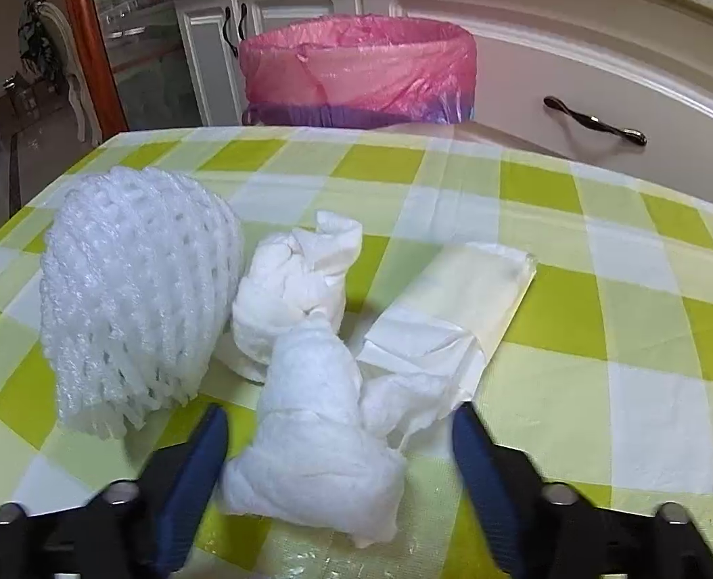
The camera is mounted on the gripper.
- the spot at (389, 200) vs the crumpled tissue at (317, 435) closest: the crumpled tissue at (317, 435)
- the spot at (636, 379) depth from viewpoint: 0.147 m
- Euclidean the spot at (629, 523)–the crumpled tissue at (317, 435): 0.075 m
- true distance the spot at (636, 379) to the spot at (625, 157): 0.344 m
